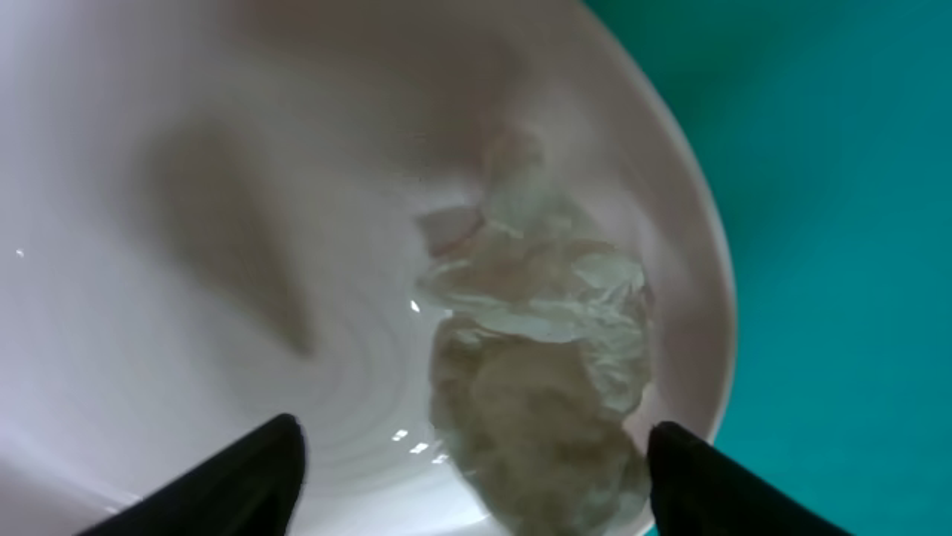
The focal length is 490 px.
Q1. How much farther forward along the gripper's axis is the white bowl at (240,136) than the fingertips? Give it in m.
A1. 0.015 m

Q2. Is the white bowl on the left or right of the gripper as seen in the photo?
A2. left

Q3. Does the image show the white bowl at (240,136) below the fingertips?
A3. no

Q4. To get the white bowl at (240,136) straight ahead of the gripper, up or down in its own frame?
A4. up

